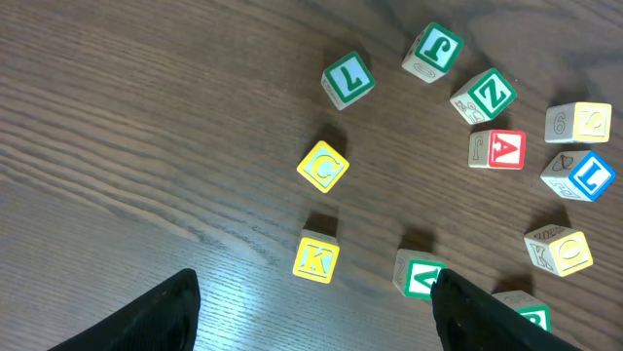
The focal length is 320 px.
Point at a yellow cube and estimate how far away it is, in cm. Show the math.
Position in the image: (323, 166)
Edge pixels: (310, 182), (336, 151)
Size in the image = √((336 - 310)² + (182 - 151)²) = 40 px
Real size ≈ 3.0 cm
Depth = focal length × real size / size in the image = 320 × 3.0 / 40 = 24.0 cm
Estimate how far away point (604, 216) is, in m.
0.283
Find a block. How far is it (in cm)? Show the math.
Position in the image: (578, 175)
Edge pixels: (560, 196), (597, 154)
Size in the image = √((597 - 560)² + (196 - 154)²) = 56 px
Real size ≈ 4.4 cm
Depth = focal length × real size / size in the image = 320 × 4.4 / 56 = 25.1 cm
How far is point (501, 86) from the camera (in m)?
0.244
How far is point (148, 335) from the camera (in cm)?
6.9
